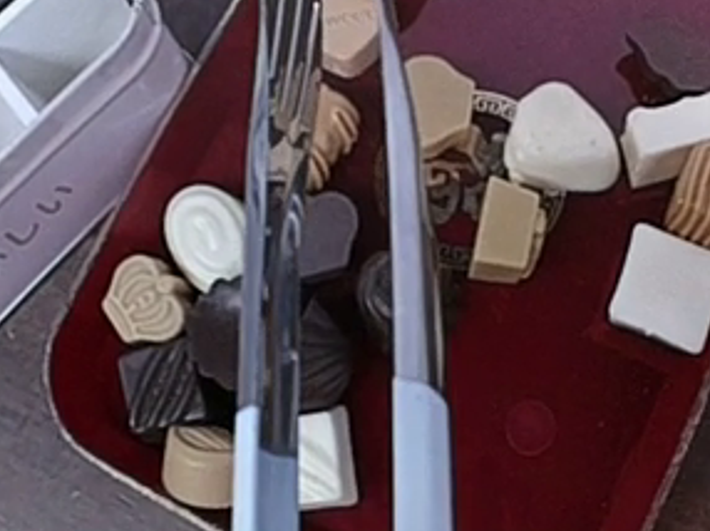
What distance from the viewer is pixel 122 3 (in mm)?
248

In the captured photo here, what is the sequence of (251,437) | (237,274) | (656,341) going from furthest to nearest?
(237,274)
(656,341)
(251,437)

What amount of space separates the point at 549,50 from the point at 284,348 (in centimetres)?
17.9

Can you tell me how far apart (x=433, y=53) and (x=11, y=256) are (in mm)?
141

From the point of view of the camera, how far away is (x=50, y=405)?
22.1cm

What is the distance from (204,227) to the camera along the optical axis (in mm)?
233

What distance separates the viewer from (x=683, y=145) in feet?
0.701

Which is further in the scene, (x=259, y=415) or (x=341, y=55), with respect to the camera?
(x=341, y=55)

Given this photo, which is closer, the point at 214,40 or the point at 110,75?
the point at 110,75

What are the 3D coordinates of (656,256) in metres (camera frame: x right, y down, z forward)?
(0.079, -0.002, 0.210)

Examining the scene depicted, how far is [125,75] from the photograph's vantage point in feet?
0.705

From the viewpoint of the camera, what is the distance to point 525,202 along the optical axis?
0.217 metres

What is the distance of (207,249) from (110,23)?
0.082 meters

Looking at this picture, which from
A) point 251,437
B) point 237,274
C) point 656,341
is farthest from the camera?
point 237,274

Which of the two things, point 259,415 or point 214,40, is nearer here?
point 259,415

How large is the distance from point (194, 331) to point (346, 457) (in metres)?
0.052

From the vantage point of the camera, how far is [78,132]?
216 mm

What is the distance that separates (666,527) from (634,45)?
0.137m

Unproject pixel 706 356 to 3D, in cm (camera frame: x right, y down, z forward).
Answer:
(9.1, 2.3, 20.4)

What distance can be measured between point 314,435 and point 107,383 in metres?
0.064

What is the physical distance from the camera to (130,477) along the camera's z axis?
214 mm

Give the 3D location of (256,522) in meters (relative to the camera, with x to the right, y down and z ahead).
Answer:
(-0.011, 0.029, 0.092)

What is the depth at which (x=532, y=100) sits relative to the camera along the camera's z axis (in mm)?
228
